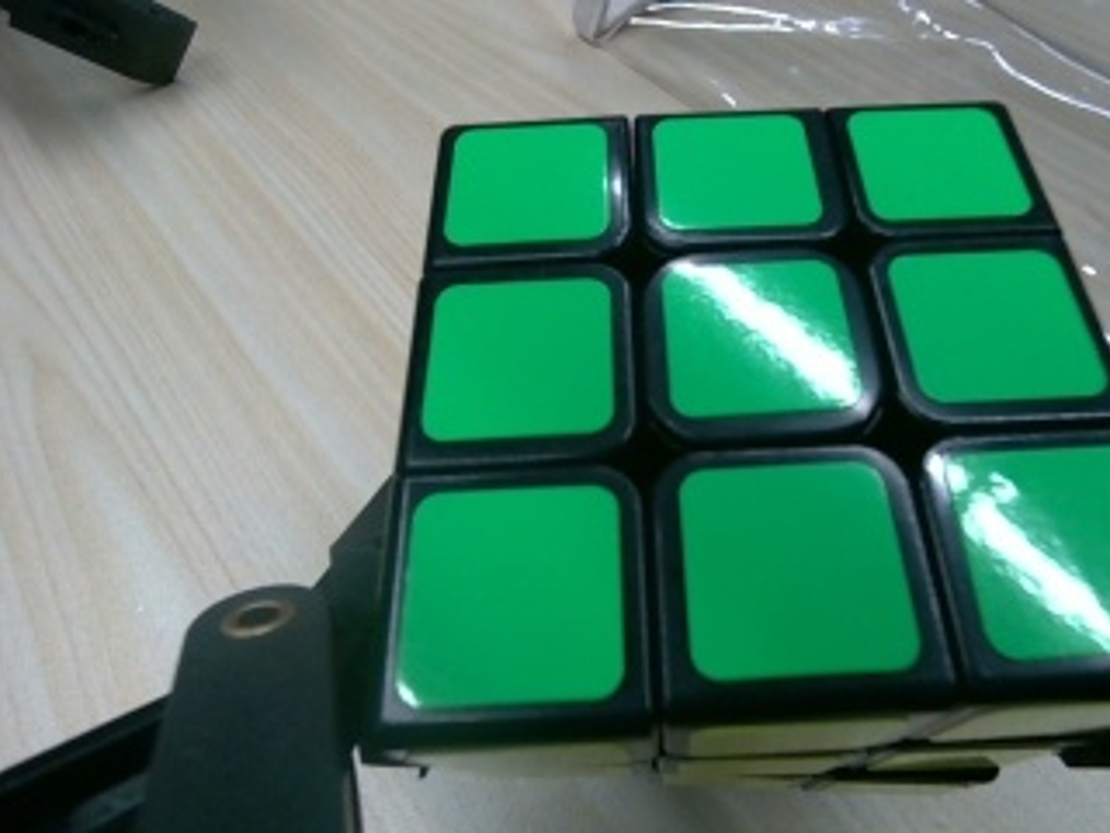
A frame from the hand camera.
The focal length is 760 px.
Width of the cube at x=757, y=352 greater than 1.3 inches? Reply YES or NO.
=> NO
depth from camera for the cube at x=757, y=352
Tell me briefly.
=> It's roughly 2.9 inches from the lens.
